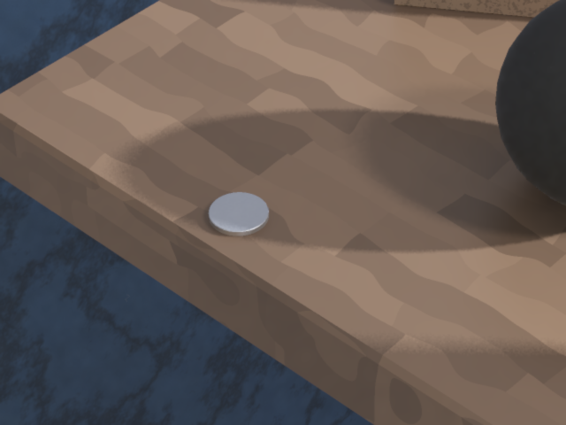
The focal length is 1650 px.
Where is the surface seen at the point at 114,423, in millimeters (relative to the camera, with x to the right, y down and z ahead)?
(-122, 153, 1202)

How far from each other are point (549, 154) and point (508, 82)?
2.6 cm

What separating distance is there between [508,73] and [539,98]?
17mm

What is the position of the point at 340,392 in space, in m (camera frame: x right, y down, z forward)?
(0.017, 0.053, 0.483)

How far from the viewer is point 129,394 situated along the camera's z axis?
1199 mm

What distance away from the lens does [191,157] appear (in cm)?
52.8

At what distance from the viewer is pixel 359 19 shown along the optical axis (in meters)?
0.58

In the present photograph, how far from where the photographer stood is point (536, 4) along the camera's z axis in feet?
1.90

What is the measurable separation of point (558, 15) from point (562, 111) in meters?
0.03

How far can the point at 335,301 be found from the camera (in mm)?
478

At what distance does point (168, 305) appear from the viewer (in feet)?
3.89

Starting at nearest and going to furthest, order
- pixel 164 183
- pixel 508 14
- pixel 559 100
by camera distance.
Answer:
pixel 559 100, pixel 164 183, pixel 508 14

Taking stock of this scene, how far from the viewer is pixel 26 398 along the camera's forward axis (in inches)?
43.57

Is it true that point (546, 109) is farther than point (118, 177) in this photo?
No

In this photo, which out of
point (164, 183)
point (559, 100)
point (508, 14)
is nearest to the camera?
point (559, 100)

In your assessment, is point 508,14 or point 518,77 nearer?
point 518,77

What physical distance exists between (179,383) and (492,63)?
0.72 metres

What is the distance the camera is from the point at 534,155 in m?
0.48

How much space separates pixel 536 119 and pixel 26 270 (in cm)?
62.4

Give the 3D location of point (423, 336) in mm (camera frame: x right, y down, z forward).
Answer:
(40, 35, 467)

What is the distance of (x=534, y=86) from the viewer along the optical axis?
471mm

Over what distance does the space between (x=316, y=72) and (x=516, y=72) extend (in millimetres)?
100

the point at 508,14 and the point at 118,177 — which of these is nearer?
the point at 118,177
